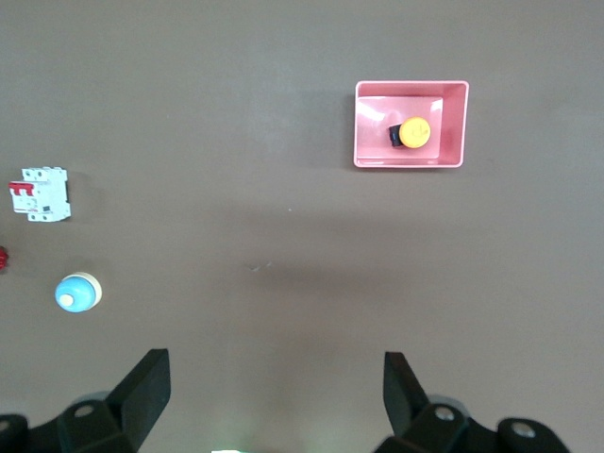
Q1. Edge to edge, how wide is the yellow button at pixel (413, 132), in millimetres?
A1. 39 millimetres

